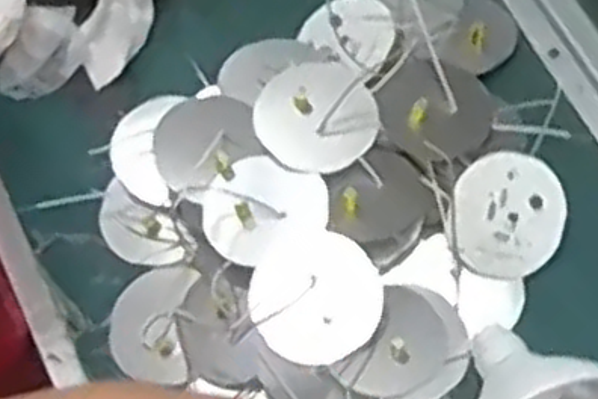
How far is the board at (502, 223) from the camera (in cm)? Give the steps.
Edges: (507, 150), (507, 279)
Physical size ≈ 7.9 cm
Apparent size = 279 - 150 = 129 px
Focal length ≈ 1000 px
Distance from the camera = focal length * physical size / apparent size = 1000 * 7.9 / 129 = 61.2 cm
